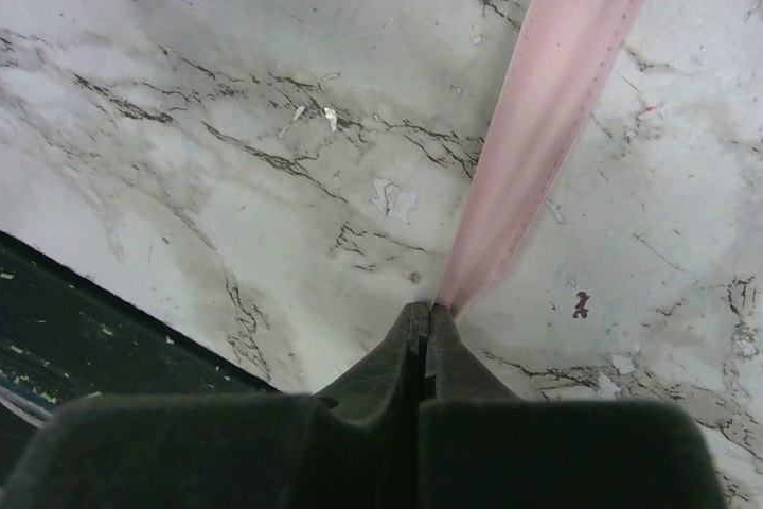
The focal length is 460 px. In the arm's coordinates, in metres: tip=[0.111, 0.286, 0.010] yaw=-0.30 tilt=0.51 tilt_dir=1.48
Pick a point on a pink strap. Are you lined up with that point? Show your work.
Pink strap: at (573, 31)
Where the gripper would land: (432, 310)
Gap right in the image ≈ 0.038 m
Gap up in the image ≈ 0.082 m
Image right, in the arm's axes = (cos(yaw), sin(yaw)) = (cos(-0.30), sin(-0.30)) = (0.955, -0.296)
Image up, in the arm's axes = (-sin(yaw), cos(yaw)) = (0.296, 0.955)
Move = gap right × image right + gap up × image up = 0.038 × (0.955, -0.296) + 0.082 × (0.296, 0.955) = (0.061, 0.067) m
New position = tip + move = (0.111, 0.286) + (0.061, 0.067) = (0.172, 0.353) m
Length of the move = √(0.061² + 0.067²) = 0.091 m
Lined up (within 0.02 m)? 0.091 ≥ 0.02, so no
